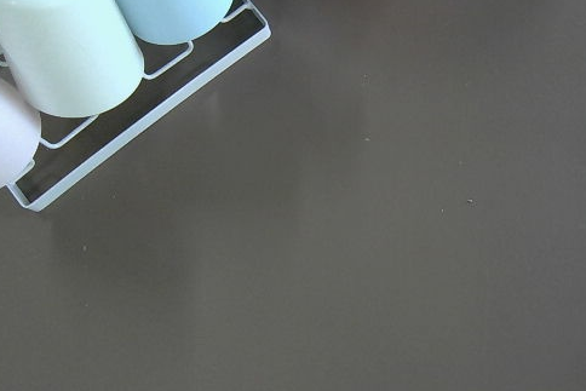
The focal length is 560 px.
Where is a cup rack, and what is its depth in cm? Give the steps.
Pixel: (148, 116)
Edges: (8, 188), (252, 2)
Size in pixels = √((252 − 8)² + (188 − 2)²) = 307 px
Actual size ≈ 23.0 cm
Depth = focal length × actual size ÷ size in pixels = 560 × 23.0 ÷ 307 = 42.0 cm
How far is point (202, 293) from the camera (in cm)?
40.6
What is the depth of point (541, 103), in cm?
43.5
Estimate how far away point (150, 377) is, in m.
0.395
